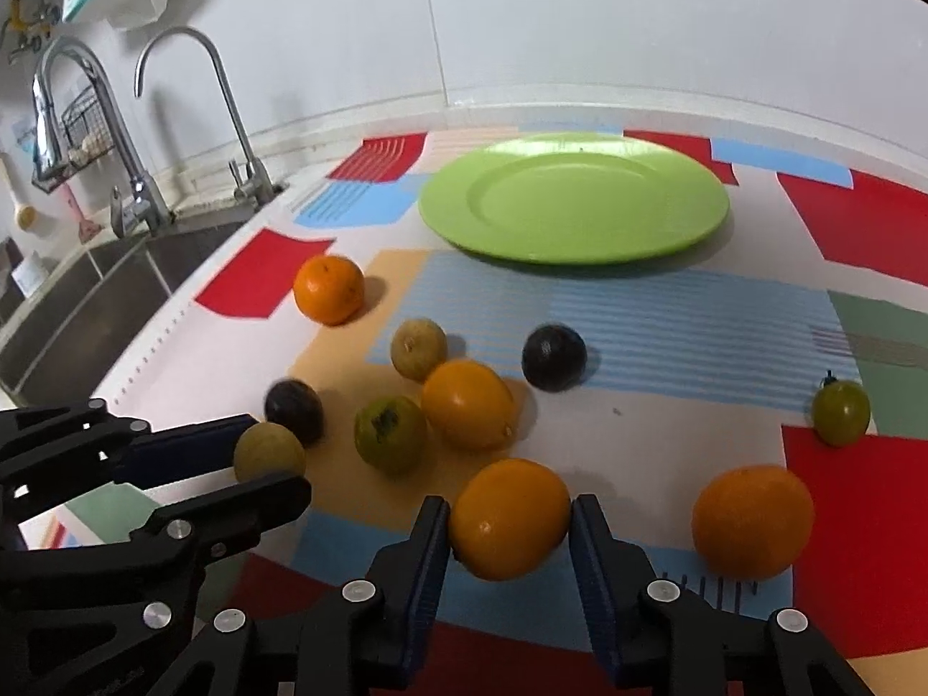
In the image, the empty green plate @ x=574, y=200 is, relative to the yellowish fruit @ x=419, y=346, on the right.
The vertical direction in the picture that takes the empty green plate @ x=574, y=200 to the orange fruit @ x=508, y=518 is down.
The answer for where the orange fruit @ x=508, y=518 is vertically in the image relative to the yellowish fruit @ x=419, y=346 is down.
